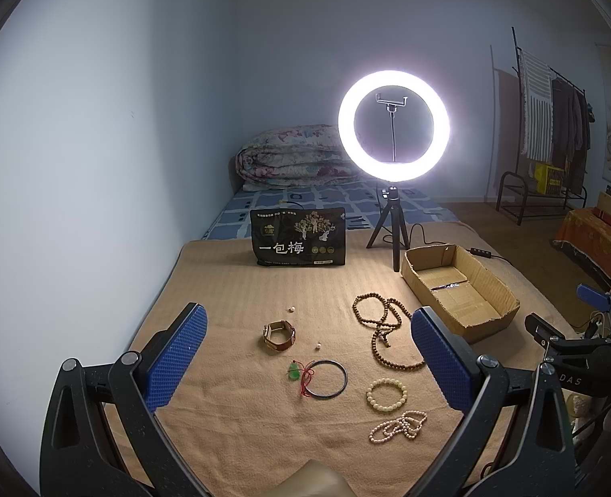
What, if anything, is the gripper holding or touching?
Nothing.

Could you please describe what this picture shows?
The picture shows a robotic gripper facing a bed on which a lit ring light, a black package, an open cardboard box and several pieces of jewellery are laid out.

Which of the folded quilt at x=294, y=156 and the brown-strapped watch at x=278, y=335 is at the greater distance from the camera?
folded quilt

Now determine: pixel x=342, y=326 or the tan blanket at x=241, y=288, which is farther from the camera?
tan blanket at x=241, y=288

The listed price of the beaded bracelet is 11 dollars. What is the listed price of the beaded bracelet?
The listed price of the beaded bracelet is 11 dollars.

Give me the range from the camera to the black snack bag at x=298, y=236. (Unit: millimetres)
608

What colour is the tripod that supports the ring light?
The tripod is black.

